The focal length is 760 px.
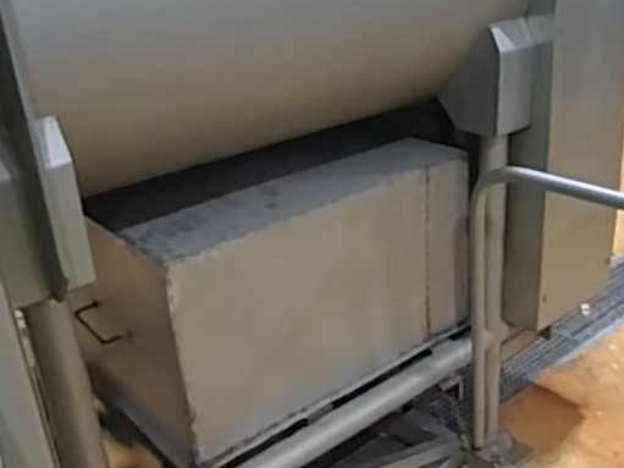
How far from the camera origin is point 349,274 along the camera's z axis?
177.5 centimetres

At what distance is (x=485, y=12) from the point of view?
164.0cm

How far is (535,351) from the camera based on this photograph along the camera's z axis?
2689 millimetres

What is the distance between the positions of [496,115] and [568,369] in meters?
1.18

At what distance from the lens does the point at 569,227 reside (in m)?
1.91

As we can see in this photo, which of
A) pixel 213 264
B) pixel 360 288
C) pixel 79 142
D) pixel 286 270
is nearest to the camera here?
pixel 79 142

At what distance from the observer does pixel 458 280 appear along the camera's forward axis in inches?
78.08

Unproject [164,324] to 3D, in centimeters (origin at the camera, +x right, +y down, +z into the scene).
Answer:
(-28.3, 17.5, 150.5)

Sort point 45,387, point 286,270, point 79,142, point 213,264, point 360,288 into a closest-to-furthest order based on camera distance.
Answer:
point 79,142, point 45,387, point 213,264, point 286,270, point 360,288

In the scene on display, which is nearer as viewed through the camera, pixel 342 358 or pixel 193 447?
pixel 193 447

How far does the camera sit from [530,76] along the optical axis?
1.72 m

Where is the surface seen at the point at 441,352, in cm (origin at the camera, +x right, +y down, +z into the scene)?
(33.8, 30.9, 195.2)

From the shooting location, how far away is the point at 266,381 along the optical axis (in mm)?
1709

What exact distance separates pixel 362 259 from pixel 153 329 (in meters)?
0.50

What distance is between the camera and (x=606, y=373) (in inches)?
98.22

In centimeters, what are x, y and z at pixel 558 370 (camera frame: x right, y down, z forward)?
(85.4, 47.4, 255.3)

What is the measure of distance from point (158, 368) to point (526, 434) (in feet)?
3.88

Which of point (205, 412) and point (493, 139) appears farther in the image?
point (493, 139)

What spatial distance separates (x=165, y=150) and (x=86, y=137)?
166mm

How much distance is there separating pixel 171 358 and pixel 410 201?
2.147 ft

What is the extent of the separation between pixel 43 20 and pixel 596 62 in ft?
4.35

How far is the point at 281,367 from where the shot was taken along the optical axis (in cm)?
172.9

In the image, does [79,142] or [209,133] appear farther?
[209,133]
